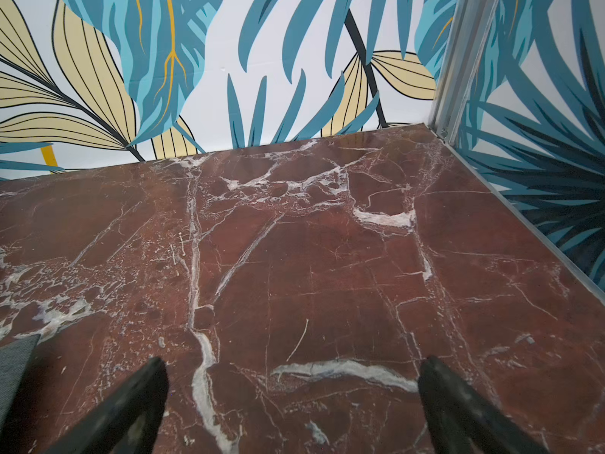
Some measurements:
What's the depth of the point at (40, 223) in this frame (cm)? I'd estimate 31.9cm.
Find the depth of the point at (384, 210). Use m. Estimated at 0.291m.
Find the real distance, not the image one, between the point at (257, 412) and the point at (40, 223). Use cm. That's roughly 36.9cm.
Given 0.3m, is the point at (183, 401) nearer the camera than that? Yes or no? Yes
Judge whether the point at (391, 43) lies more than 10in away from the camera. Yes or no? Yes
